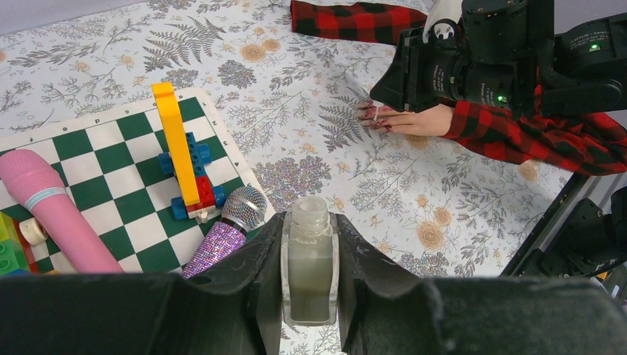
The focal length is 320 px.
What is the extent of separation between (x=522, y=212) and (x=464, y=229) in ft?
0.415

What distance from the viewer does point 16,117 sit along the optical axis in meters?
0.396

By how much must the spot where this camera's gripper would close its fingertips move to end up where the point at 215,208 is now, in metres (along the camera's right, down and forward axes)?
(-0.119, 0.015, 0.237)

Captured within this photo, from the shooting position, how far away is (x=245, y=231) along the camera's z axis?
36.8cm

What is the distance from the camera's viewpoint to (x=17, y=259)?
292mm

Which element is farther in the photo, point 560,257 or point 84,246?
point 560,257

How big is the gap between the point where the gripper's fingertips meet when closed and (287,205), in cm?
28.3

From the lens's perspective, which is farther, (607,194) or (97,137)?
(607,194)

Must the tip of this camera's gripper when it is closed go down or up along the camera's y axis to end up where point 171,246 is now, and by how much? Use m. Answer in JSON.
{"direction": "down", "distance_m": 0.058}

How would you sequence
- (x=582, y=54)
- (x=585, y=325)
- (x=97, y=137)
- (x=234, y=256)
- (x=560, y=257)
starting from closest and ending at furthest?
(x=585, y=325) < (x=234, y=256) < (x=582, y=54) < (x=97, y=137) < (x=560, y=257)

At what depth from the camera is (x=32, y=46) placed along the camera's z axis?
44.6 cm

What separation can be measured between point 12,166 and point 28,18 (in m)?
0.273

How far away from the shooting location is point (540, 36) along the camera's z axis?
277 mm

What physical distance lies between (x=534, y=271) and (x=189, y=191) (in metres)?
0.500

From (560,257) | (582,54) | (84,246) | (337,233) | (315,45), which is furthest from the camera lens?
(315,45)

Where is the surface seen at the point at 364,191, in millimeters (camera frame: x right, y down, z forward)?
(72, 15, 470)

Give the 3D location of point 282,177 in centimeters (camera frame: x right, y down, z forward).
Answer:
(-4.6, -0.5, 44.7)

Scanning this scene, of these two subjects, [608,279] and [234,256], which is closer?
[234,256]

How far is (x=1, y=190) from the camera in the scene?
1.161 feet

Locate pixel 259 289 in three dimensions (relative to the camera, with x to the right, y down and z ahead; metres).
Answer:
(-0.013, 0.025, 0.073)

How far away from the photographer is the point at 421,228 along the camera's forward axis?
0.463m

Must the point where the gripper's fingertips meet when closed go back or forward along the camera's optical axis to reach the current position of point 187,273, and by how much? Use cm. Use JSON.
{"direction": "forward", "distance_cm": 17.8}

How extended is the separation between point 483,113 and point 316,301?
51.5cm

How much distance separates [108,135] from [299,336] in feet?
1.150

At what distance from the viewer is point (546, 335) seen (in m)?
0.030

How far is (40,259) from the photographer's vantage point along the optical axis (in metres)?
0.331

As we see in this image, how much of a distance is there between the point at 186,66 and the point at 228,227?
289mm
